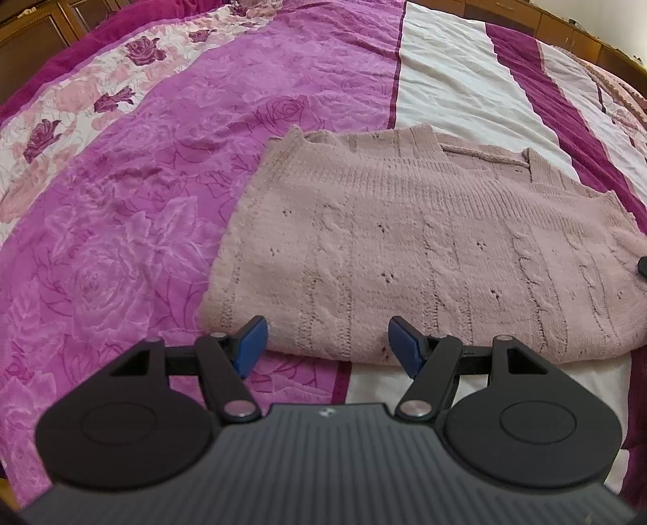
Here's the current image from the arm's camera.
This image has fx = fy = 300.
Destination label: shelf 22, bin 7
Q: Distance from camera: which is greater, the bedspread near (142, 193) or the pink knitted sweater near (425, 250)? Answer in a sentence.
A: Between the bedspread near (142, 193) and the pink knitted sweater near (425, 250), the greater distance from the camera belongs to the bedspread.
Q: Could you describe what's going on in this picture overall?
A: A knitted garment lies folded on a bed covered with a floral and striped bedspread. A dark two-fingered gripper with blue fingertips reaches in from the bottom edge, and some wooden furniture shows at the top.
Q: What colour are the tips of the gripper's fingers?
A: Dark blue
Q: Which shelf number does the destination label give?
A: Shelf 22
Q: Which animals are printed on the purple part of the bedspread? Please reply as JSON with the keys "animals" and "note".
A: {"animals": [], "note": "The purple part has a flower pattern, not animals."}
